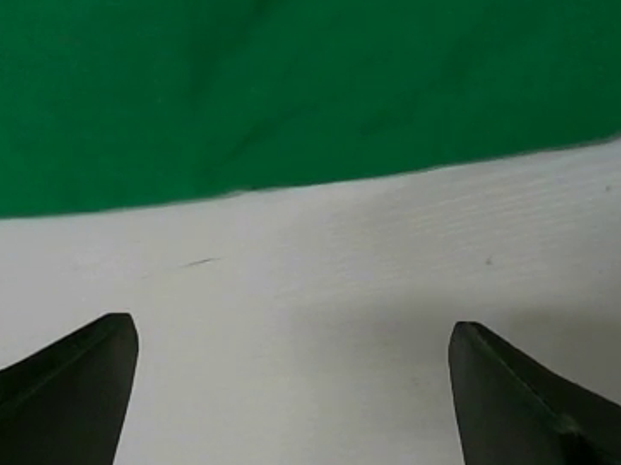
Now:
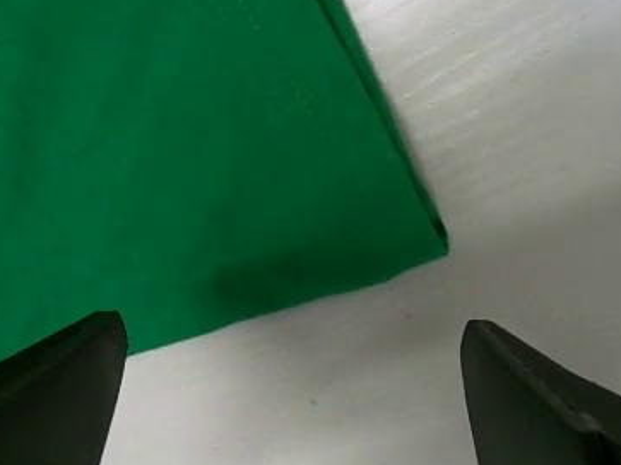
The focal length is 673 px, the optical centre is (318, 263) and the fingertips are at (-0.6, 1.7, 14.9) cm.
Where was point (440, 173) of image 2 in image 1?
out of view
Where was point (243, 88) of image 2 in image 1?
out of view
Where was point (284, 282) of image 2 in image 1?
[499, 134]
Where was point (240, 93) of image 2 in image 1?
out of view
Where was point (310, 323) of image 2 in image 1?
[510, 180]
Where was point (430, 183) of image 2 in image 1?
out of view
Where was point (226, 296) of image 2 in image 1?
[438, 140]
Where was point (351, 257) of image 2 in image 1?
[573, 115]
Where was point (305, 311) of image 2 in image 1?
[511, 165]
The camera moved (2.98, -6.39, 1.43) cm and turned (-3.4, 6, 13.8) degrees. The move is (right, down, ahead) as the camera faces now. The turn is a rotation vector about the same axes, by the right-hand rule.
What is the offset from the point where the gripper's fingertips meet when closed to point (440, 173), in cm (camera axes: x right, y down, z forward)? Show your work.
Same point in image 1: out of view, so can't triangulate
Depth ≈ 16.4 cm
Right of the camera = (x − centre x) × depth ÷ focal length = (440 − 318) × 16.4 ÷ 673 = 3.0 cm
Down from the camera = (y − centre y) × depth ÷ focal length = (173 − 263) × 16.4 ÷ 673 = -2.2 cm
From the fingertips = (right, down, depth) − fingertips = (3.0, -2.2, 16.4) − (-0.6, 1.7, 14.9) = (3.6, -3.9, 1.5) cm
Between the fingers? no
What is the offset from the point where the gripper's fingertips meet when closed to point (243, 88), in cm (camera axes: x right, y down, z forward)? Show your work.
Same point in image 1: out of view, so can't triangulate
Depth ≈ 16.3 cm
Right of the camera = (x − centre x) × depth ÷ focal length = (243 − 318) × 16.3 ÷ 673 = -1.8 cm
Down from the camera = (y − centre y) × depth ÷ focal length = (88 − 263) × 16.3 ÷ 673 = -4.2 cm
From the fingertips = (right, down, depth) − fingertips = (-1.8, -4.2, 16.3) − (-0.6, 1.7, 14.9) = (-1.2, -5.9, 1.4) cm
Between the fingers? no
